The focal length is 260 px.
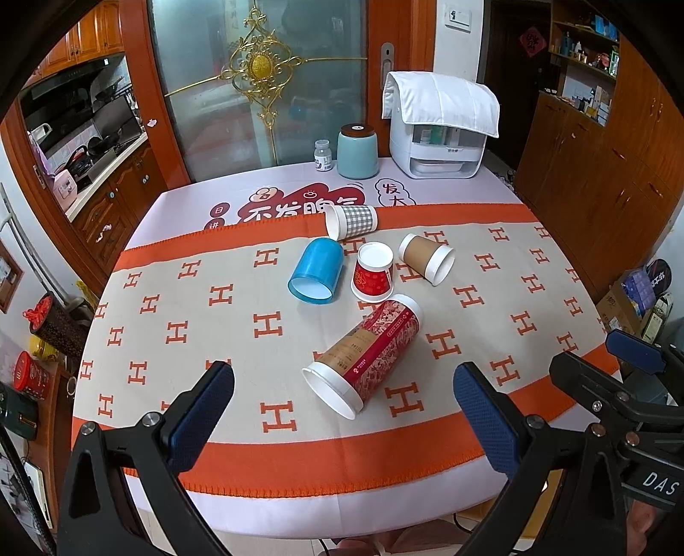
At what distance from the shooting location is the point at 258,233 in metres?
0.555

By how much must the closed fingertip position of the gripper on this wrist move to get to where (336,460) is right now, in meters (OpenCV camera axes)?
(-0.006, 0.187, 0.161)

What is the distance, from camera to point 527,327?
39.4cm

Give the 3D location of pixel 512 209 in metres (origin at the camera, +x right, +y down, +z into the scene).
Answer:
(0.489, -0.229, 0.610)

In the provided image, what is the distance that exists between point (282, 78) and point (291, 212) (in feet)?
1.410

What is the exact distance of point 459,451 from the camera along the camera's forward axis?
0.938 ft

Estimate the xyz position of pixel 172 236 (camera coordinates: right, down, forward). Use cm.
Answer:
(-43.9, -13.9, 57.4)

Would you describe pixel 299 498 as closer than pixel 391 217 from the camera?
Yes

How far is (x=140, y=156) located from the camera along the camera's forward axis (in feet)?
4.574

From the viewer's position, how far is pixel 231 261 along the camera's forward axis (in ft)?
1.656

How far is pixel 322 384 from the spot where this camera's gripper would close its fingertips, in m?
0.230

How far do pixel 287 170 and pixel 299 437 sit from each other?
0.711 metres

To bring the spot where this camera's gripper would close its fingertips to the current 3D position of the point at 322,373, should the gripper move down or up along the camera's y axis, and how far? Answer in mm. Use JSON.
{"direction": "down", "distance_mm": 58}

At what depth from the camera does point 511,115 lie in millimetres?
1990

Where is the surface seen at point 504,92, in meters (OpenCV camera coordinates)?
(1.876, -2.269, 1.926)

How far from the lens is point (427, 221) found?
567mm

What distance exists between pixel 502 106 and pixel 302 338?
3389 millimetres

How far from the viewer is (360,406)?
0.931 feet

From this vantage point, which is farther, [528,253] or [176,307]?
[528,253]

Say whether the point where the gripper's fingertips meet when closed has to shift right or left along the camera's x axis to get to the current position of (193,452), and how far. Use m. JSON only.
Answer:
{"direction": "left", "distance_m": 0.052}

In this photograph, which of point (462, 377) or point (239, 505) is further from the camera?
point (239, 505)

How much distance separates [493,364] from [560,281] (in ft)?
1.029

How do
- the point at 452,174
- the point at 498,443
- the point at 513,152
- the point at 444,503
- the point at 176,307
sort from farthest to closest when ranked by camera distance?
the point at 513,152 > the point at 452,174 > the point at 176,307 > the point at 444,503 > the point at 498,443

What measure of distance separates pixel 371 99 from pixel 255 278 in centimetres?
62.7

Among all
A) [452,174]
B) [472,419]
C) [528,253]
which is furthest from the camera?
[452,174]

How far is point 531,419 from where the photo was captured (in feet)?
0.210

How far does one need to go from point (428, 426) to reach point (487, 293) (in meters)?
0.274
